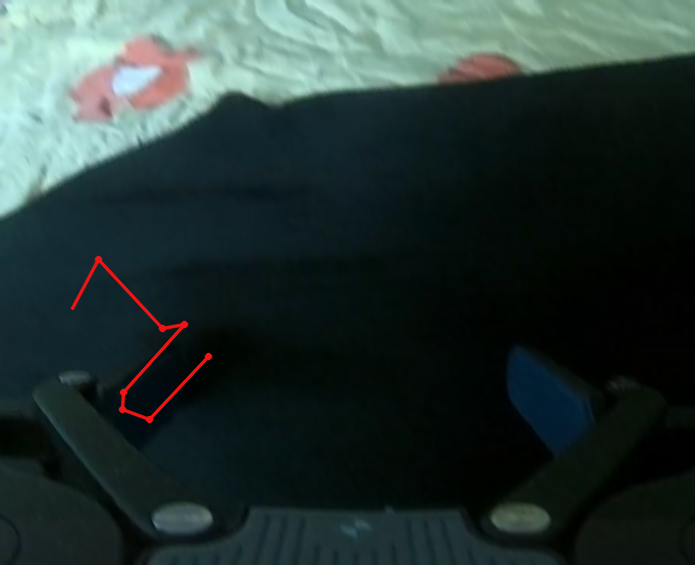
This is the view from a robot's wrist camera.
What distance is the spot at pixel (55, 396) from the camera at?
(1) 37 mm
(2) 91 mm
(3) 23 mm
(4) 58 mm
2
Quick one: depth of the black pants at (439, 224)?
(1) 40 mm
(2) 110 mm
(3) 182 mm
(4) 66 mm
3
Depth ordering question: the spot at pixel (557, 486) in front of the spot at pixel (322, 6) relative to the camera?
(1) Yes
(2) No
1
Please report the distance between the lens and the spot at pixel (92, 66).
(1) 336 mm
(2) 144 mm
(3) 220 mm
1
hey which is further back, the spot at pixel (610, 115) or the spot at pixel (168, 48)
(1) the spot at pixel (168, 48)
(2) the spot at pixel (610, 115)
1
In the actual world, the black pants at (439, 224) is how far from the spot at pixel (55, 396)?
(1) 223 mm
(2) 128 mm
2
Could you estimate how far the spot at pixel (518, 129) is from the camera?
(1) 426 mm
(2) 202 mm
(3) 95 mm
2
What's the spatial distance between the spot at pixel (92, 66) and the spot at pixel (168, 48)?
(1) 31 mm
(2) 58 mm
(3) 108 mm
2
